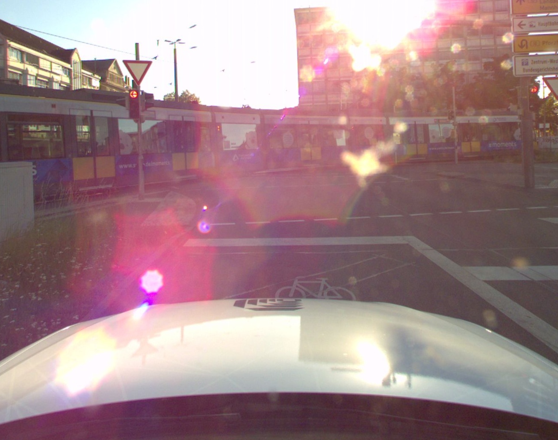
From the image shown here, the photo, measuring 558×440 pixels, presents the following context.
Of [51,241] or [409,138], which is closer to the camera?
[51,241]

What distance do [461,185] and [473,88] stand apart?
3685 centimetres

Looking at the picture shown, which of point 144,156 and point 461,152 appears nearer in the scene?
point 144,156

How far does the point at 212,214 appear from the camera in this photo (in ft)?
30.4

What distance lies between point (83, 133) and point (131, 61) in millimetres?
2753

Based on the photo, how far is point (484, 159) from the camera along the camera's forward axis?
89.9ft

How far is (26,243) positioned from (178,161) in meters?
11.4

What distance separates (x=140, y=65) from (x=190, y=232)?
645 cm

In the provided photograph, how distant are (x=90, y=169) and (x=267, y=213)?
655 centimetres

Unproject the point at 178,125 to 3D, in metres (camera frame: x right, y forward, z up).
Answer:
(-3.96, 15.81, 3.66)

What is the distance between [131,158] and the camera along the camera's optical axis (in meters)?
13.8

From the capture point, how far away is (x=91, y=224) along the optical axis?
5.52 m

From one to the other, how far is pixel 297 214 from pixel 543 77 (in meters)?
9.51

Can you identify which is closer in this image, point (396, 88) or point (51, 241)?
point (51, 241)

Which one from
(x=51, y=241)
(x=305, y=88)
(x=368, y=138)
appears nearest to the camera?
(x=51, y=241)

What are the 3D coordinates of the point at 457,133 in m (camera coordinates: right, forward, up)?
(11.80, 27.27, 5.64)

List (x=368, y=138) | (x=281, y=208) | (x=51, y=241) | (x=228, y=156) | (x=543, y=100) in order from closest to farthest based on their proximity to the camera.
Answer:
(x=51, y=241) < (x=281, y=208) < (x=228, y=156) < (x=368, y=138) < (x=543, y=100)

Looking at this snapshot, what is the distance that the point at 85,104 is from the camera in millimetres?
12148

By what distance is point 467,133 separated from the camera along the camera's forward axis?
27.5 meters

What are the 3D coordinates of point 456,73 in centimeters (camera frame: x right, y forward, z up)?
(2072, 4670, 1672)

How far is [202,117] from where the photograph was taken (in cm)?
1709

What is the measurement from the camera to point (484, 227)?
750cm

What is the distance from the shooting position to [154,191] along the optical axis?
14.1 meters
